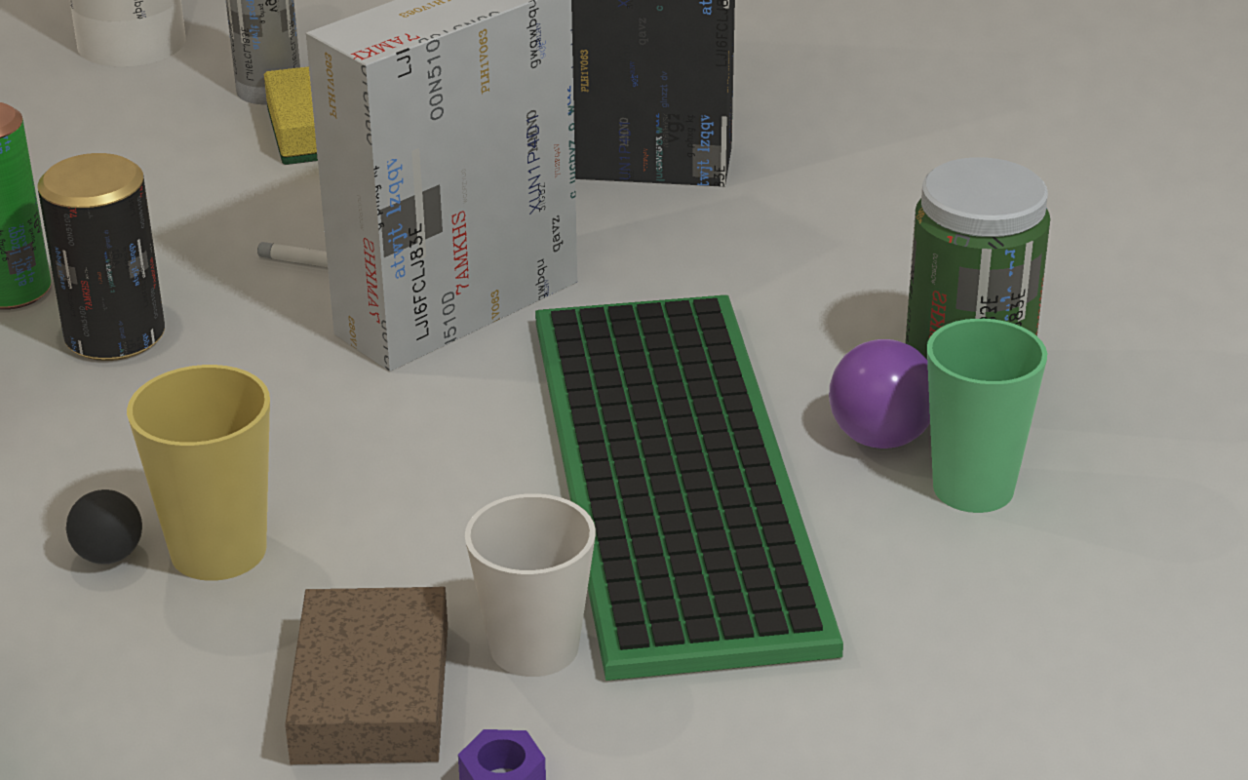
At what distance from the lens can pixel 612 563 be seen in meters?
1.292

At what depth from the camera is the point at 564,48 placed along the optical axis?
1.467 m

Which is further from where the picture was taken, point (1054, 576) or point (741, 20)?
point (741, 20)

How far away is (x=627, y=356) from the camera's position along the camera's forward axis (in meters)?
1.466

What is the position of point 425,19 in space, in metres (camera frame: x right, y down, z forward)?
(-0.122, -0.228, 1.410)

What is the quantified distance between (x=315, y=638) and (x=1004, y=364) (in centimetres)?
43.6

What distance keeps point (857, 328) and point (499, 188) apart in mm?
255

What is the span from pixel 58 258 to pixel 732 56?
0.514 m

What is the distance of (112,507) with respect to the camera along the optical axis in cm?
130.0

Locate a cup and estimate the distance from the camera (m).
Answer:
(211,475), 1.257 m

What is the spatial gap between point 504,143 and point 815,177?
31.2cm

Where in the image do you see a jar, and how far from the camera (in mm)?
(977, 247), 1362 mm

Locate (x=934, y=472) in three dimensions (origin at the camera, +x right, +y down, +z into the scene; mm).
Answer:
(184, 49, 1362)

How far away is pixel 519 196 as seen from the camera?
1496mm

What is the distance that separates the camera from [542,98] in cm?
147.3

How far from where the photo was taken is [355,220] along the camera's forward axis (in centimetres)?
144.0

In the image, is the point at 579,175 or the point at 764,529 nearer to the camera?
the point at 764,529

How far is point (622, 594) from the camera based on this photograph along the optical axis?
1270 mm

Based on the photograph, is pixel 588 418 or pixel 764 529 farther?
pixel 588 418
